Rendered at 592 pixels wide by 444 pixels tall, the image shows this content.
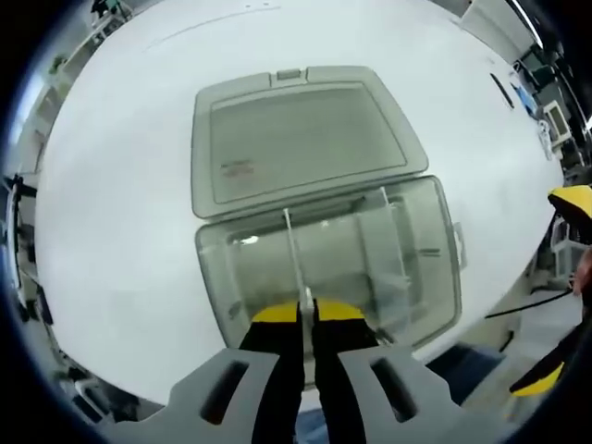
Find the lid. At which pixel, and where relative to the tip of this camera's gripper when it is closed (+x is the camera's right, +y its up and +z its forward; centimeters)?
(301, 134), offset (0.0, 11.4, 2.1)

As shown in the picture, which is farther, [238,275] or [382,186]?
[238,275]

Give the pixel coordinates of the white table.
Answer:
(120, 185)

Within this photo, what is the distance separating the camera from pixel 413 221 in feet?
0.500

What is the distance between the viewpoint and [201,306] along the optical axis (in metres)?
0.133

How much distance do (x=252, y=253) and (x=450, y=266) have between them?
15.0 centimetres

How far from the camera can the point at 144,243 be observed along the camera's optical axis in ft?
0.445

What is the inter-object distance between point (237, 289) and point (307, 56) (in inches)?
9.90

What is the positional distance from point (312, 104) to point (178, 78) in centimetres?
18.2

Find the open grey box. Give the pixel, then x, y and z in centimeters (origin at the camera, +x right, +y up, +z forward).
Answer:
(435, 277), at (10.8, -5.1, 13.0)

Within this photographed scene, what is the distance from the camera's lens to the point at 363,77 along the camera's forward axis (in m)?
0.148

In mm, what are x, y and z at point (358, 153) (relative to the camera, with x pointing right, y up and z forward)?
(43, 49, 146)

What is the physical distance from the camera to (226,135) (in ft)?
0.440

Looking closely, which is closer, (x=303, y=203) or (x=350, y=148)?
(x=303, y=203)

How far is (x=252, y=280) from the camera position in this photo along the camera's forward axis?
140mm

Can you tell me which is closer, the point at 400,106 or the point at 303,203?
the point at 303,203

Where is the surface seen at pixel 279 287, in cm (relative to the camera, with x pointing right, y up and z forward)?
(-1.8, -5.4, 14.1)

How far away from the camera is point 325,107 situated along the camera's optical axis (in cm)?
15.2

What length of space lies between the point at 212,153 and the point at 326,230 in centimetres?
10.4

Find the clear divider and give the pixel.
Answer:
[294,261]

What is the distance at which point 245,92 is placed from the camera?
141 mm
